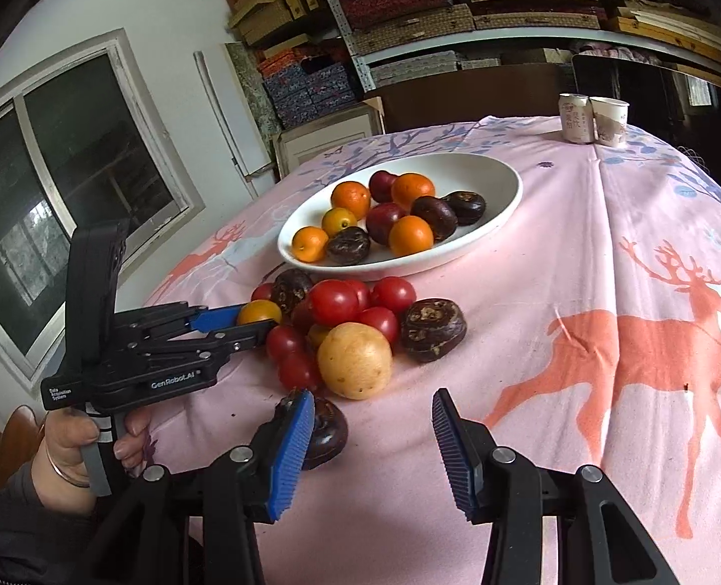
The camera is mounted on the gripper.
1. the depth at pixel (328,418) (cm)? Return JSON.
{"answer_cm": 14.4}
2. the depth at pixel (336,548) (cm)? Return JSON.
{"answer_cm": 9.6}
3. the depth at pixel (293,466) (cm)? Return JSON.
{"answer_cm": 8.3}
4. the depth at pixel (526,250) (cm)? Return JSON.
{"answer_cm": 22.5}
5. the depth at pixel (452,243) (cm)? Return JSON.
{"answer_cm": 20.3}
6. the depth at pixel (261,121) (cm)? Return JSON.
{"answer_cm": 152.2}
